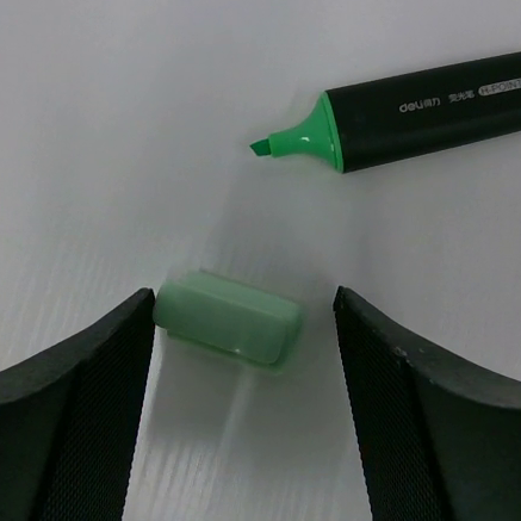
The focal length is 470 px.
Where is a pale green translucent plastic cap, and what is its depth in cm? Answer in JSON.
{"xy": [205, 309], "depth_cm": 14.6}
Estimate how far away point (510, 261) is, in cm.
14.8
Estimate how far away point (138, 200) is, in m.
0.16
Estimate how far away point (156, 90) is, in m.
0.17
